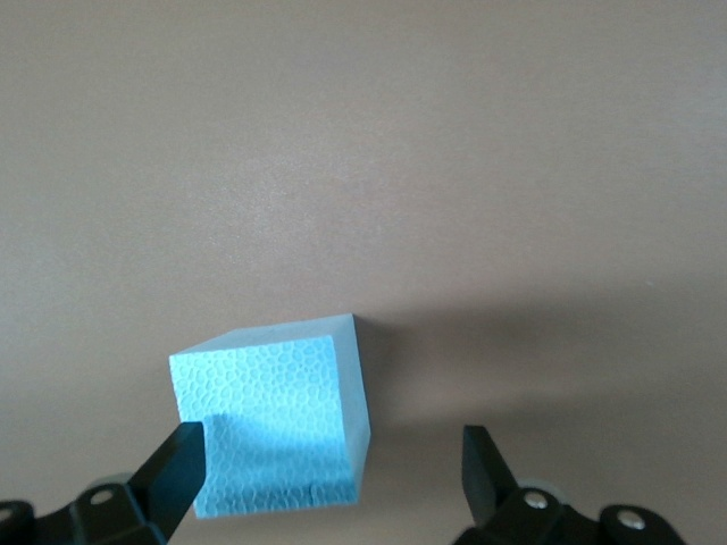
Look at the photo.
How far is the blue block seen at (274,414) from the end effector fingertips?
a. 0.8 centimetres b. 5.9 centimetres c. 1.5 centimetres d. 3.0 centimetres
d

